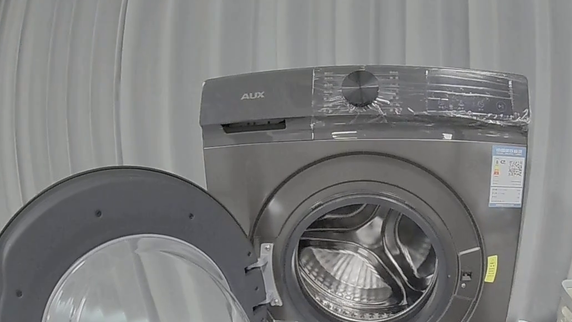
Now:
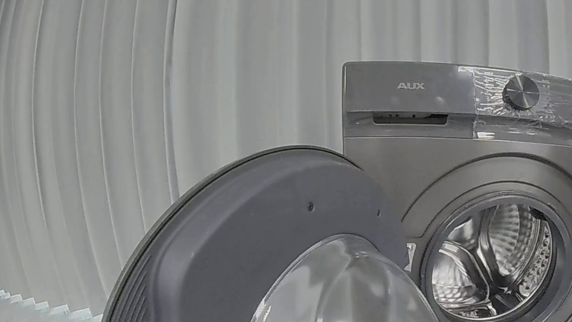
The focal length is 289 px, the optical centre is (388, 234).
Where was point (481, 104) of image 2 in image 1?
[318, 105]
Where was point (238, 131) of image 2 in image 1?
[171, 141]
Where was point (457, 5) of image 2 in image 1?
[380, 4]
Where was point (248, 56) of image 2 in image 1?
[180, 71]
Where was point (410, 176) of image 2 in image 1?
[259, 180]
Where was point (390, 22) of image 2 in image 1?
[310, 28]
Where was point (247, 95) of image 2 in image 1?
[179, 107]
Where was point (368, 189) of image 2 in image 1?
[173, 196]
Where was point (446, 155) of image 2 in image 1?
[289, 158]
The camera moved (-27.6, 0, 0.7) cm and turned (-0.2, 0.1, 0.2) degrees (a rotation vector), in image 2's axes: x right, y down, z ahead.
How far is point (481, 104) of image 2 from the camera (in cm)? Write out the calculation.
Same point in image 1: (318, 105)
Lens distortion: too large to triangulate
Depth ≈ 45.1 cm
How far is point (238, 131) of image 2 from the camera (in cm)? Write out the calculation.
Same point in image 1: (171, 141)
Lens distortion: too large to triangulate
Depth ≈ 83.1 cm
